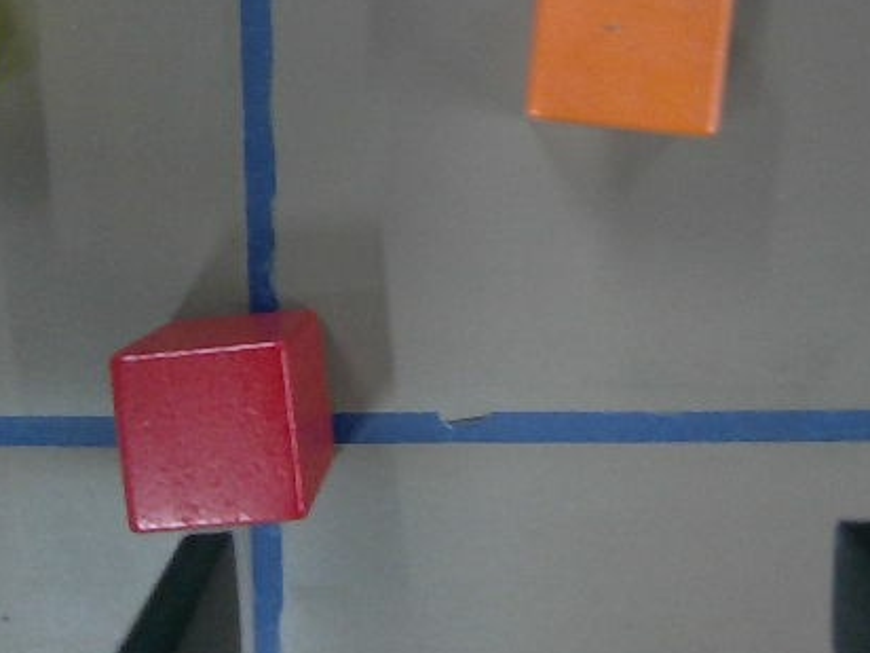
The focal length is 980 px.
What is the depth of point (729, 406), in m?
0.30
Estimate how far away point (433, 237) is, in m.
0.31
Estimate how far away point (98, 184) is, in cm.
30.9
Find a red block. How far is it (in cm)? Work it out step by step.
Location: (224, 415)
Opposite edges: (215, 320), (233, 524)
Size in pixels = sqrt((233 - 215)**2 + (524 - 320)**2) = 205 px
Actual size ~ 5.8 cm
Distance from the camera = focal length * actual size / size in pixels = 980 * 5.8 / 205 = 27.7 cm
